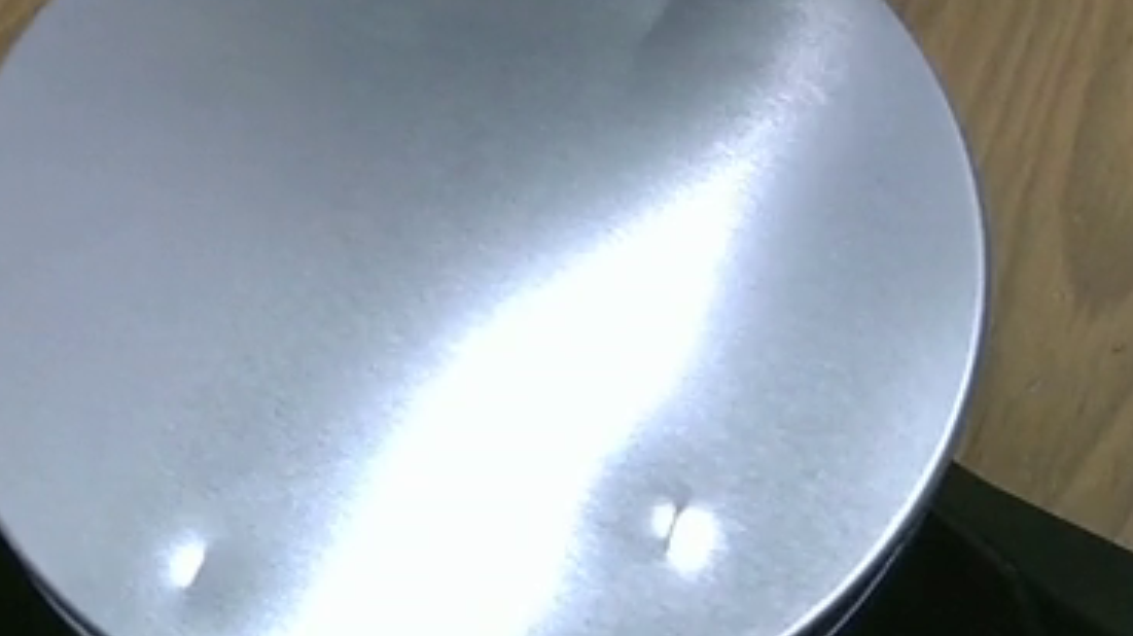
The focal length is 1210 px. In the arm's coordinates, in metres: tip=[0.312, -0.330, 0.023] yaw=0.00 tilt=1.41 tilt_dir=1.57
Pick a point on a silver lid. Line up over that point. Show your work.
Silver lid: pixel (461, 251)
Spot straight below the gripper: (484, 420)
Gap right in the image ≈ 0.003 m
Gap up in the image ≈ -0.012 m (as if seen from straight overhead; perspective puts the point's pixel above the landing spot)
Image right, in the arm's axes = (cos(yaw), sin(yaw)) = (cos(0.00), sin(0.00)) = (1.000, 0.000)
Image up, in the arm's axes = (-sin(yaw), cos(yaw)) = (0.000, 1.000)
Move = gap right × image right + gap up × image up = 0.003 × (1.000, 0.000) + (-0.012) × (0.000, 1.000) = (0.003, -0.012) m
Goal = tip + move = (0.312, -0.330) + (0.003, -0.012) = (0.315, -0.342) m
Distance to move = √(0.003² + (-0.012)²) = 0.012 m
Lined up before moving (within 0.02 m)? 0.012 < 0.02, so yes
